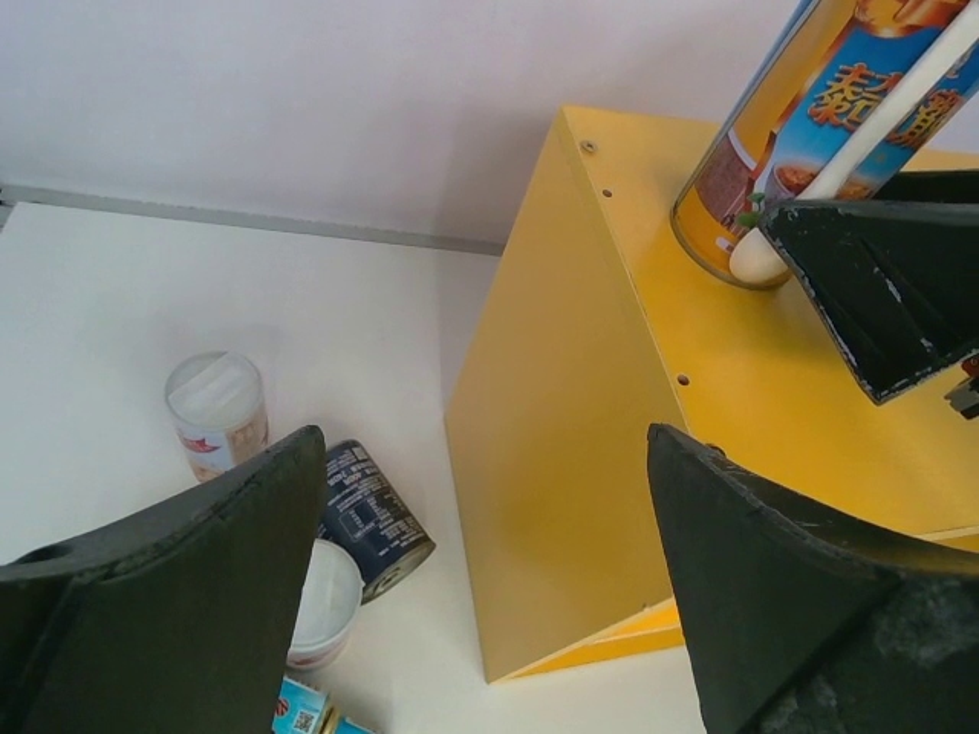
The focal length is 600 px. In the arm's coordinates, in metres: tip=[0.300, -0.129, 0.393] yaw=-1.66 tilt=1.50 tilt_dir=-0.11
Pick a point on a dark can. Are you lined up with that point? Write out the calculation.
Dark can: at (369, 520)
Where the gripper would land if lowered vertically: (367, 675)
Error right in the image ≈ -0.015 m
Error up in the image ≈ 0.094 m
Image right, in the arm's axes = (cos(yaw), sin(yaw)) = (cos(-1.66), sin(-1.66)) = (-0.089, -0.996)
Image up, in the arm's axes = (-sin(yaw), cos(yaw)) = (0.996, -0.089)
Move = error right × image right + error up × image up = -0.015 × (-0.089, -0.996) + 0.094 × (0.996, -0.089) = (0.095, 0.007) m
Goal = tip + move = (0.300, -0.129) + (0.095, 0.007) = (0.395, -0.122) m
Length of the move = √(0.095² + 0.007²) = 0.095 m
Lined up (within 0.02 m)? 0.095 ≥ 0.02, so no
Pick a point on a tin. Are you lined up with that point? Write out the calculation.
Tin: at (842, 54)
Where the gripper would land if lowered vertically: (367, 675)
Error right in the image ≈ 0.101 m
Error up in the image ≈ 0.118 m
Image right, in the arm's axes = (cos(yaw), sin(yaw)) = (cos(-1.66), sin(-1.66)) = (-0.089, -0.996)
Image up, in the arm's axes = (-sin(yaw), cos(yaw)) = (0.996, -0.089)
Move = error right × image right + error up × image up = 0.101 × (-0.089, -0.996) + 0.118 × (0.996, -0.089) = (0.109, -0.111) m
Goal = tip + move = (0.300, -0.129) + (0.109, -0.111) = (0.409, -0.240) m
Length of the move = √(0.109² + (-0.111)²) = 0.156 m
Lined up (within 0.02 m)? 0.156 ≥ 0.02, so no
